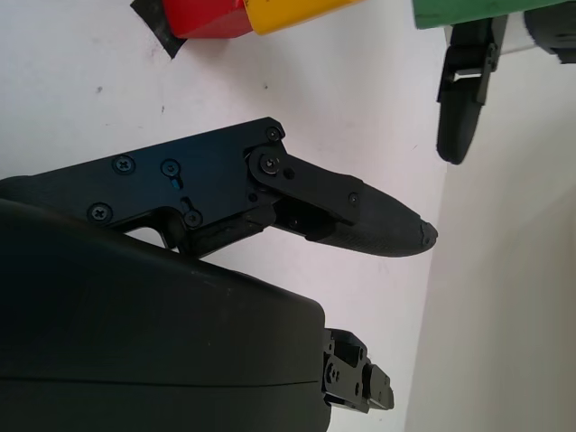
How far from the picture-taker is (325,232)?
10.2 centimetres

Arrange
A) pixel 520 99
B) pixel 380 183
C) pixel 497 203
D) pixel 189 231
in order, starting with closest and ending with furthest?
pixel 189 231 → pixel 380 183 → pixel 497 203 → pixel 520 99

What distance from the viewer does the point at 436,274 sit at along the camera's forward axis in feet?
2.447

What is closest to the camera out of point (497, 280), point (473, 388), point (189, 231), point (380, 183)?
point (189, 231)

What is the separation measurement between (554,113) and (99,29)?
120.0cm

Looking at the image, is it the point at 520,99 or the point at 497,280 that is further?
the point at 520,99

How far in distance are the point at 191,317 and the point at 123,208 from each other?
0.026 m

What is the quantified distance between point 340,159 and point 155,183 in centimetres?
30.1

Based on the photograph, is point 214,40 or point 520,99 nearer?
point 214,40

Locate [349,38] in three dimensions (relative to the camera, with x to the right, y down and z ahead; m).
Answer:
(0.066, -0.190, 0.376)

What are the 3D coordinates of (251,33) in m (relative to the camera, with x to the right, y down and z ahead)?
(-0.025, -0.125, 0.243)

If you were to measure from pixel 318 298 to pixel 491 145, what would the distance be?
86.5 cm

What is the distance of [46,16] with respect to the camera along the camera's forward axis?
0.140 meters

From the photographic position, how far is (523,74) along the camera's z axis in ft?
3.733

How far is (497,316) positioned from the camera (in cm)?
66.7

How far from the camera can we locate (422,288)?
0.597 m

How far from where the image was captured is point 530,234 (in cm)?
75.7

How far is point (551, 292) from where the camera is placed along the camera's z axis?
0.672 m

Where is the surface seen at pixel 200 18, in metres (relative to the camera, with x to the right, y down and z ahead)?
(-0.043, -0.097, 0.175)

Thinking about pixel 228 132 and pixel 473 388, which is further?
pixel 473 388

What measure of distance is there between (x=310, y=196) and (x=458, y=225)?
0.814 metres

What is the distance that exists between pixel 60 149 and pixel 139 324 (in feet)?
0.386

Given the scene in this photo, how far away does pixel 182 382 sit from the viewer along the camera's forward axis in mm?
63
